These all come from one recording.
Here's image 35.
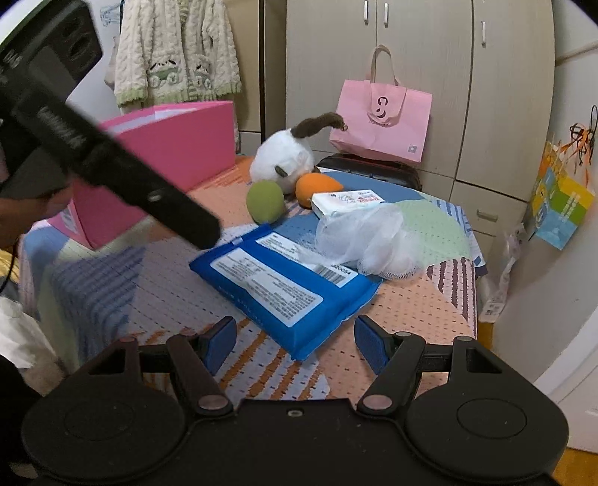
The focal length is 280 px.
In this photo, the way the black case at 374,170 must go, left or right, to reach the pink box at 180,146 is left.
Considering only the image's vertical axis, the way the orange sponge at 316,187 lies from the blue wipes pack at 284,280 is up.
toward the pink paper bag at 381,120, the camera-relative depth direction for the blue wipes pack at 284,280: farther
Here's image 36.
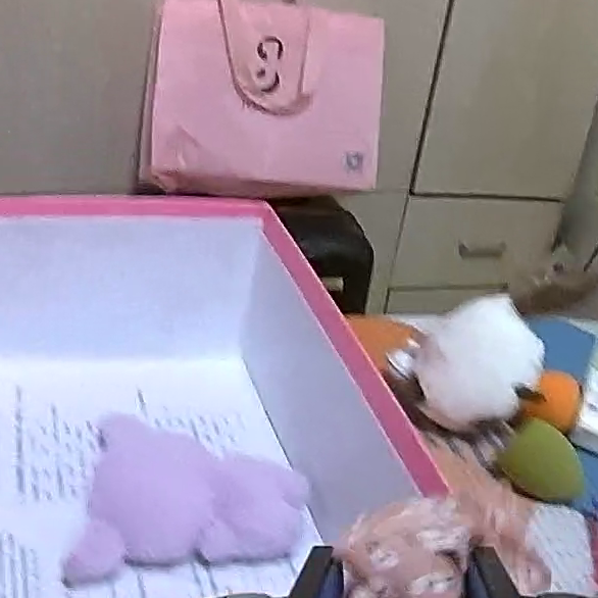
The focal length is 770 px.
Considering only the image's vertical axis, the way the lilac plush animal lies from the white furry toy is down.
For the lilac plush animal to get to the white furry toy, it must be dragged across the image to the right.
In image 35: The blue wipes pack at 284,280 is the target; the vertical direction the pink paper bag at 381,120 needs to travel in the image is down.
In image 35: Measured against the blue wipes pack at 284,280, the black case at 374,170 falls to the right in the image.
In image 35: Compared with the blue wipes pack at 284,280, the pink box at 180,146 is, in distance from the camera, farther.
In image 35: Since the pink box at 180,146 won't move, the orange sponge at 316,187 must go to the left in the image to meet it.
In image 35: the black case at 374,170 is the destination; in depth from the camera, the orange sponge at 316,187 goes farther
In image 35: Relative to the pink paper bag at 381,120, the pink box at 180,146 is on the left in the image.
